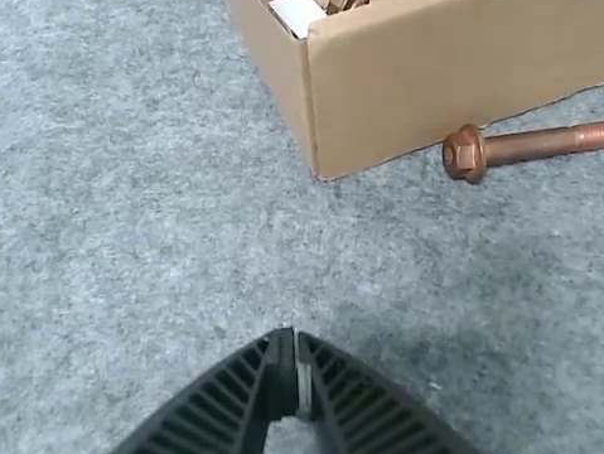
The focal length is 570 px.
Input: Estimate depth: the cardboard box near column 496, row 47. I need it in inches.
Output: 7.1
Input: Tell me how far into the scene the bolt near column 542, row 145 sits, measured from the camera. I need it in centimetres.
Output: 20.0
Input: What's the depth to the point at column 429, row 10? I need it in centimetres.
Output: 15.7
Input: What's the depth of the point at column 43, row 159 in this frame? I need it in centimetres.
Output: 22.3
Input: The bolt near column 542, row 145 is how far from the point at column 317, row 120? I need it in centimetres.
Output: 8.4
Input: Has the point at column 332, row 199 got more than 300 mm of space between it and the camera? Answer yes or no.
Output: no
